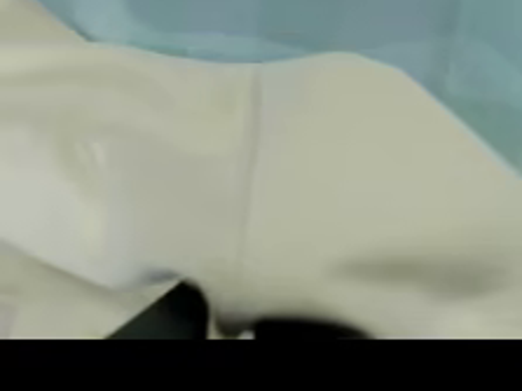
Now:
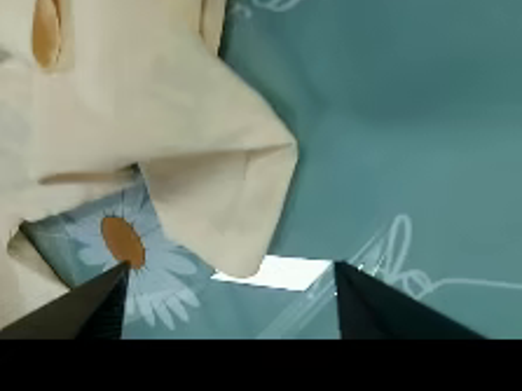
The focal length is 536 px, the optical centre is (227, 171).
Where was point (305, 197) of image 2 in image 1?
out of view
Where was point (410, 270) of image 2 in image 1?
out of view
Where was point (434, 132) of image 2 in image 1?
out of view
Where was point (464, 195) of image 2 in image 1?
out of view
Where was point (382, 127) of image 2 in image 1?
out of view
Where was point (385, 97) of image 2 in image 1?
out of view
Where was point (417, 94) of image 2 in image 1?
out of view
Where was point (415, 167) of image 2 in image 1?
out of view
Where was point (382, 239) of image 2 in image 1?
out of view
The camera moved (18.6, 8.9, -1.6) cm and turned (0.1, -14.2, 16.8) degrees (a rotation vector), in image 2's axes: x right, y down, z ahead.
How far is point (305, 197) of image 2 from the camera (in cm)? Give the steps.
Same point in image 1: out of view, so can't triangulate
Estimated depth ~ 23.5 cm
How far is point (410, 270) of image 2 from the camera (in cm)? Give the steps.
Same point in image 1: out of view, so can't triangulate
Estimated depth ~ 21.2 cm
